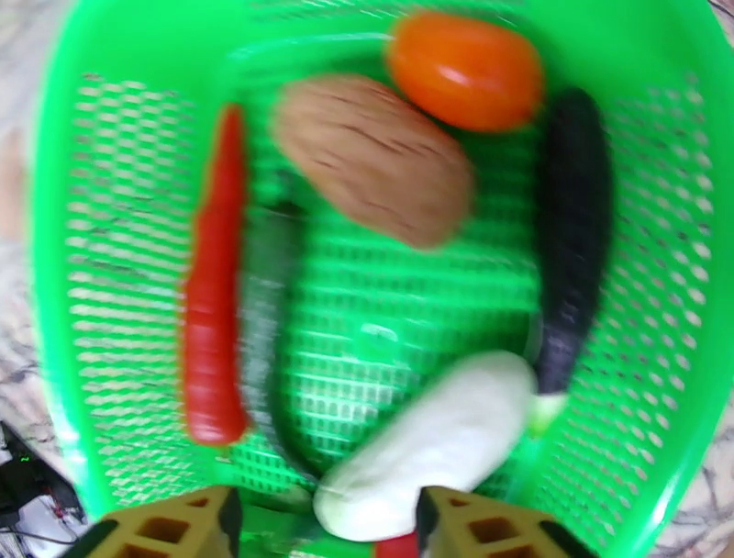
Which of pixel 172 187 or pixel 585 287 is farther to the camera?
pixel 172 187

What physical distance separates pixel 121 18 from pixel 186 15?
3.2 cm

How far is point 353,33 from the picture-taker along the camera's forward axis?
0.501 ft

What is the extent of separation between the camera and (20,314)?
0.300 metres

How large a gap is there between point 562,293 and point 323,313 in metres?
0.114

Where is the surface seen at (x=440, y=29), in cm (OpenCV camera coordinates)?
(3.5, -9.0, 11.1)

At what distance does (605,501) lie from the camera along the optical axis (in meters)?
0.108

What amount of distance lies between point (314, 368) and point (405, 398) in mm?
50

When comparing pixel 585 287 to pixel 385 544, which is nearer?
pixel 585 287

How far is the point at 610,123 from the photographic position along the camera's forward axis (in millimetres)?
120

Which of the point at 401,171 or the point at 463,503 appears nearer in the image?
the point at 463,503

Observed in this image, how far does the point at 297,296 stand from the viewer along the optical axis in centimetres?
19.3

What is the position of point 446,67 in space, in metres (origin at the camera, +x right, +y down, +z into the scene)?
(0.035, -0.074, 0.113)

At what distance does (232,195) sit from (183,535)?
15.3 centimetres

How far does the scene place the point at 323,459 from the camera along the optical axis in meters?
0.213

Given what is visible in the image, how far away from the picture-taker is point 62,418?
0.450 ft

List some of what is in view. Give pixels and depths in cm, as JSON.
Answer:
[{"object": "green pepper", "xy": [265, 303], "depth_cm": 16.9}, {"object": "red chili", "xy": [212, 312], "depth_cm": 17.9}, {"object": "white radish", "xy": [430, 450], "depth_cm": 15.1}, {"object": "dark eggplant", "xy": [574, 238], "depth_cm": 13.1}]

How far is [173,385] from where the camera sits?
0.196m
